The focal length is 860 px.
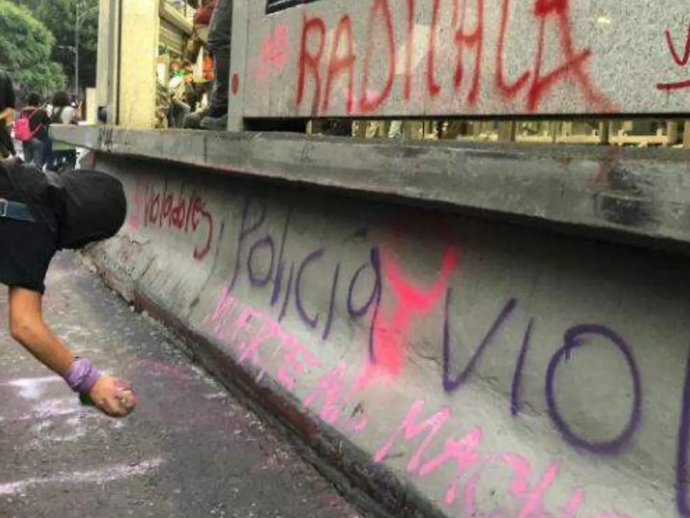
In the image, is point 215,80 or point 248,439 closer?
point 248,439

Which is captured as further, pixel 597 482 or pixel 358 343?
pixel 358 343

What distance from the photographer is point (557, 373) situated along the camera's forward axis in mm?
2289

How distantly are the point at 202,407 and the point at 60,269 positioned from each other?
394 centimetres

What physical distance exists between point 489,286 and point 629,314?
1.69ft

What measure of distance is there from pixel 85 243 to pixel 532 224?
4.38ft

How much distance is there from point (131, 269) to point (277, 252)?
230cm

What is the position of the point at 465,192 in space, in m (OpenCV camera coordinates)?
(0.33, -0.18, 2.37)

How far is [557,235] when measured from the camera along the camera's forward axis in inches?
91.5

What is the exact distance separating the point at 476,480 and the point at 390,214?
3.25ft

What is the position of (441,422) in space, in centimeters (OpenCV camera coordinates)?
(29, 50, 266)

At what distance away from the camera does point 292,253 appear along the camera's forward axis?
3.74m

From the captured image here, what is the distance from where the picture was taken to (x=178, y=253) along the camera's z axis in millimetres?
5213

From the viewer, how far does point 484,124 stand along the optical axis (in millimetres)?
4665

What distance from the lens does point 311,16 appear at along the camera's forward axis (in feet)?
12.7

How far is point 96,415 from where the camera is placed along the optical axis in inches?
144

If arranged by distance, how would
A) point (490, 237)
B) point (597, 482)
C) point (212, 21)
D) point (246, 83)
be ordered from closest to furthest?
point (597, 482) < point (490, 237) < point (246, 83) < point (212, 21)

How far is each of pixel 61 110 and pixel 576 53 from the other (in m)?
13.9

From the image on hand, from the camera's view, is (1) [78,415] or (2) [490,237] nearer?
(2) [490,237]

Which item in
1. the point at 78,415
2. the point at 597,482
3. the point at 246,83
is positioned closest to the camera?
the point at 597,482

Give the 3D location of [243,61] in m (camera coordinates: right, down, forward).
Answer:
(-0.55, -1.06, 4.59)

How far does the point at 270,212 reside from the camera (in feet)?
13.1

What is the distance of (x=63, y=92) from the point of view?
16.4 metres
